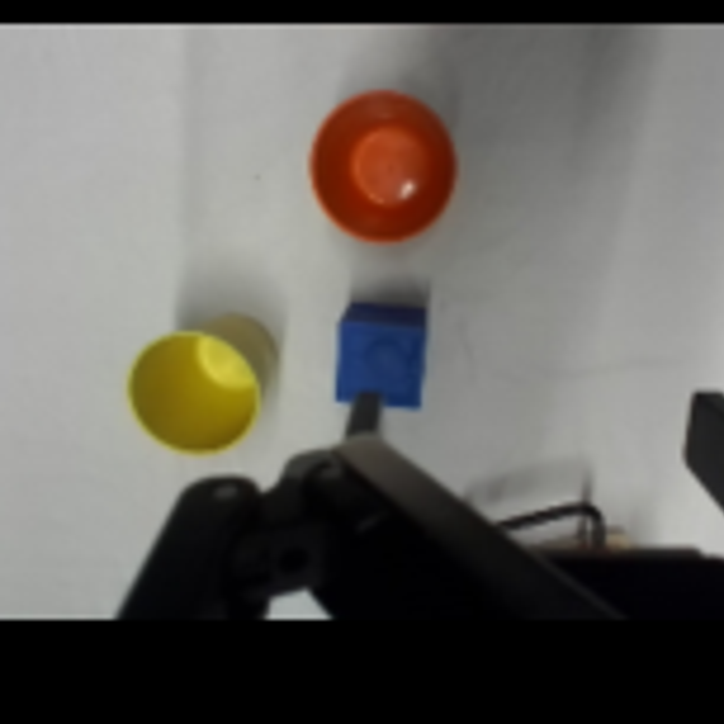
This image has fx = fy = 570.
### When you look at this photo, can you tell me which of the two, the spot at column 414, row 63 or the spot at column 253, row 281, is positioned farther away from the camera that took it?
the spot at column 253, row 281

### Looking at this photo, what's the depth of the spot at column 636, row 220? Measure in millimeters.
~380 mm

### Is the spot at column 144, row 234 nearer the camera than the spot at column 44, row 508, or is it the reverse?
the spot at column 144, row 234

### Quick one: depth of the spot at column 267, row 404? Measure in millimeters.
~449 mm

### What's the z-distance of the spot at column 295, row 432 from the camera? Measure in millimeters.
~454 mm

